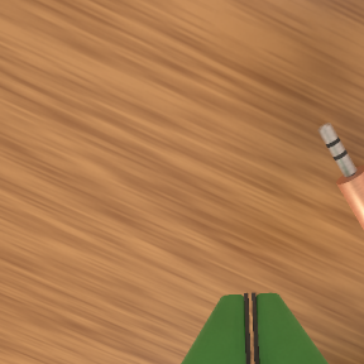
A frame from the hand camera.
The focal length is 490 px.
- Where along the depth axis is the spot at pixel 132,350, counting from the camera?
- 14.8 cm
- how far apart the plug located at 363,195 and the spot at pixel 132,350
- 8.3 cm
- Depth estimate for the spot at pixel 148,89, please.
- 12.5 cm
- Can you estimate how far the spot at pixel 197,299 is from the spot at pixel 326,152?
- 5.5 cm
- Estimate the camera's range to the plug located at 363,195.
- 11.1 cm
